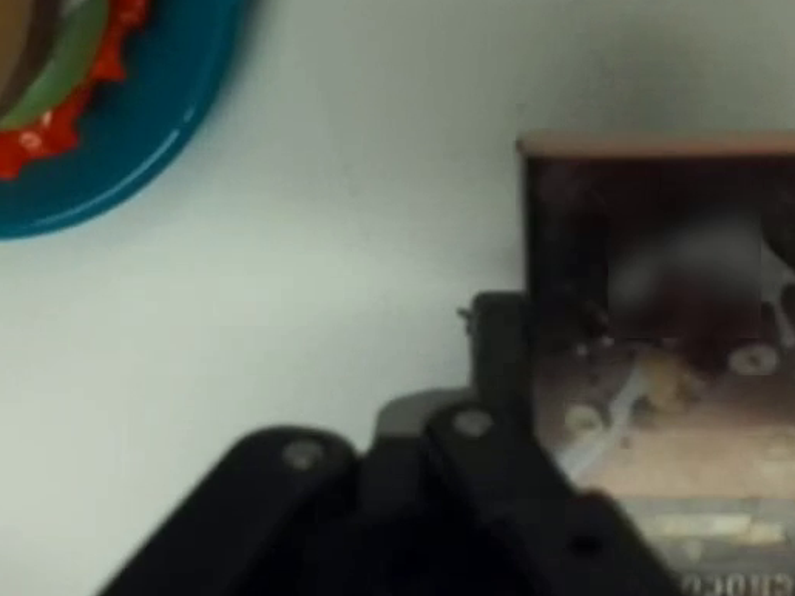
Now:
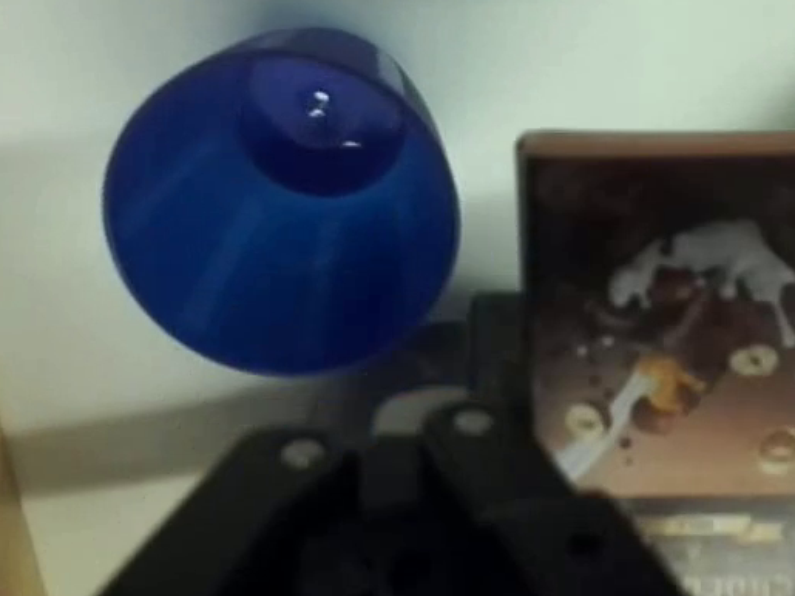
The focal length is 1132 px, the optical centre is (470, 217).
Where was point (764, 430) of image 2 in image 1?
moved
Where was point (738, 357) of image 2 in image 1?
moved
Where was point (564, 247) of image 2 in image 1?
moved
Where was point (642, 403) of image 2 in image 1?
moved
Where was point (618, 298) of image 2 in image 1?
moved
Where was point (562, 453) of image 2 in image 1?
moved
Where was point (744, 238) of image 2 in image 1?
moved
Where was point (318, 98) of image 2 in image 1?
out of view
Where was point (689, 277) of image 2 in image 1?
moved
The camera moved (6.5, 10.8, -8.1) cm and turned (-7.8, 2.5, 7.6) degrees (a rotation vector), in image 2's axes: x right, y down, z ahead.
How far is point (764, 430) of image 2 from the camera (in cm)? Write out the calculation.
Match in image 1: it moved, so can't triangulate
Depth by eye ≈ 15.2 cm
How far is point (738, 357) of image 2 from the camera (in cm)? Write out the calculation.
Match in image 1: it moved, so can't triangulate
Depth by eye ≈ 15.0 cm
